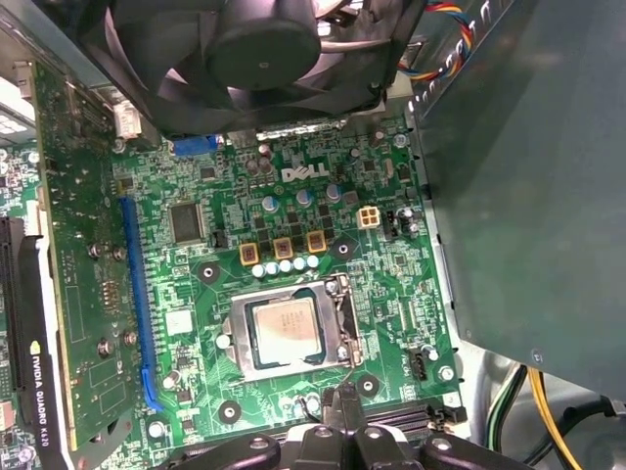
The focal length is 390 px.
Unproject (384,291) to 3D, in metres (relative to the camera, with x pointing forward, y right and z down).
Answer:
(0.215, 0.040, 0.029)

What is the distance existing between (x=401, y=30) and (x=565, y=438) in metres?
0.235

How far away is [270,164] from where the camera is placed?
217 millimetres

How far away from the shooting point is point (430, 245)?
218 millimetres

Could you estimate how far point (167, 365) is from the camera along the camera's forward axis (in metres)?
0.206

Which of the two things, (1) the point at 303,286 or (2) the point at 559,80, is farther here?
(1) the point at 303,286

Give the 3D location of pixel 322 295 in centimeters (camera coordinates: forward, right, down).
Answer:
(21.1, 0.5, 3.0)

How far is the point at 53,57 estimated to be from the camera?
0.153m

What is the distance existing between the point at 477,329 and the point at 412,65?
14.2cm

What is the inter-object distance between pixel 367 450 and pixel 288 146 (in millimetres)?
168

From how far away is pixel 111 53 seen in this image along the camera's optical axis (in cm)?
11.4

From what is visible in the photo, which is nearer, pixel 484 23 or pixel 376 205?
pixel 484 23

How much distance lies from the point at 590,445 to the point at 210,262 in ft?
0.788

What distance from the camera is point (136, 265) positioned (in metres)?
0.202

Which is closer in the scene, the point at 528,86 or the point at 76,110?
the point at 528,86

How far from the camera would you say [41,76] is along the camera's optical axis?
153 mm

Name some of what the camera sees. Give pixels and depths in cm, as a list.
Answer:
- green motherboard (294, 205): 21.8 cm
- cpu (284, 330): 20.4 cm
- black fan (249, 54): 11.7 cm

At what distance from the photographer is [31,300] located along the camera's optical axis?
139 mm
